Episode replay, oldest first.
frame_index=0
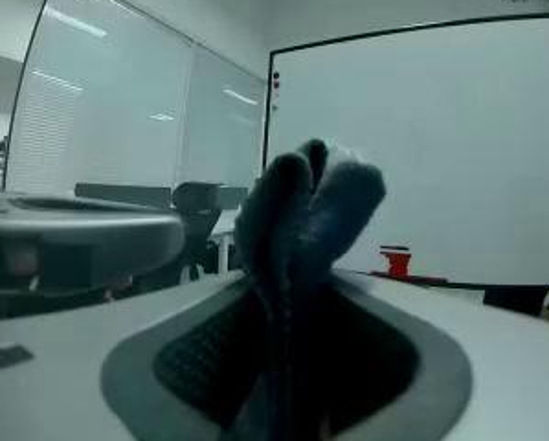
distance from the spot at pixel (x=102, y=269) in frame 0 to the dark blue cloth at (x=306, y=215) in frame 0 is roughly 9 cm
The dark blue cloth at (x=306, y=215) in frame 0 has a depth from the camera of 10 cm.
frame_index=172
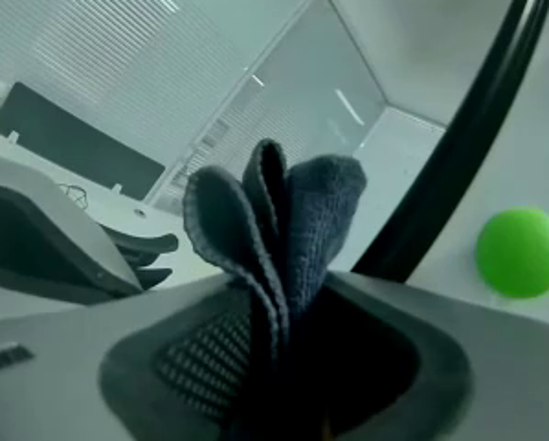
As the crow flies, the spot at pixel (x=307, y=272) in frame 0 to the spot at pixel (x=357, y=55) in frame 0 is 102 cm.
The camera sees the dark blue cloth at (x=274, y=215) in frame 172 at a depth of 10 cm.
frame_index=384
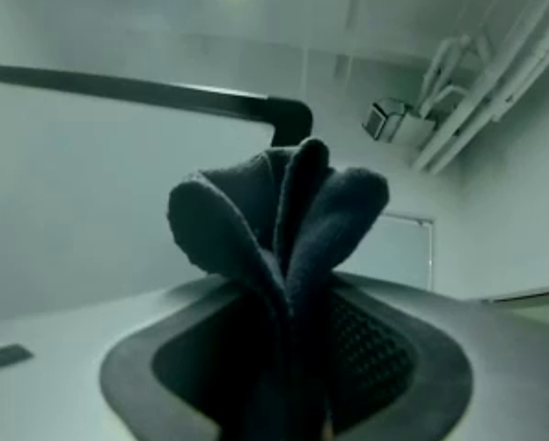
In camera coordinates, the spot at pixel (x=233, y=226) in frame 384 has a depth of 9 cm.
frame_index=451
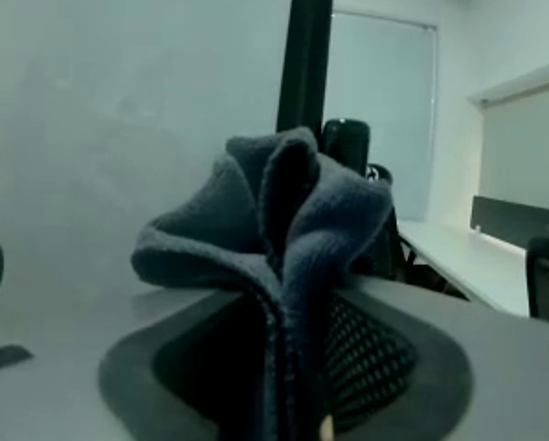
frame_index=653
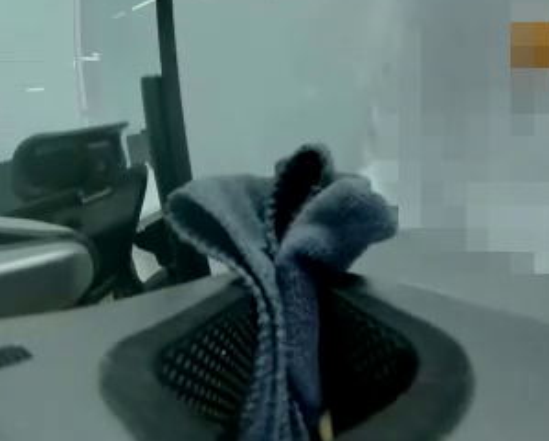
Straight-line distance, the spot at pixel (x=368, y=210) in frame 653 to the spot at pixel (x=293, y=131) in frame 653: 13 cm.
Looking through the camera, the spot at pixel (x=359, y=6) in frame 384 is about 166 cm away.
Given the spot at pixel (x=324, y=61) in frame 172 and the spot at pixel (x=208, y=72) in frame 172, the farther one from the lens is the spot at pixel (x=324, y=61) in frame 172.
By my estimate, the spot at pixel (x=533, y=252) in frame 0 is 68 cm from the camera.
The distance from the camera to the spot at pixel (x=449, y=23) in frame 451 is 164 cm.
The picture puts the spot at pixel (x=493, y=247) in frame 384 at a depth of 164 cm.
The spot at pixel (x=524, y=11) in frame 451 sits 100 cm from the camera.
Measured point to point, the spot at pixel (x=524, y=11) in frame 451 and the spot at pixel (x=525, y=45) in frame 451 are 23 cm apart.
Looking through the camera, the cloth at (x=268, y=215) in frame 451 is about 10 cm away.
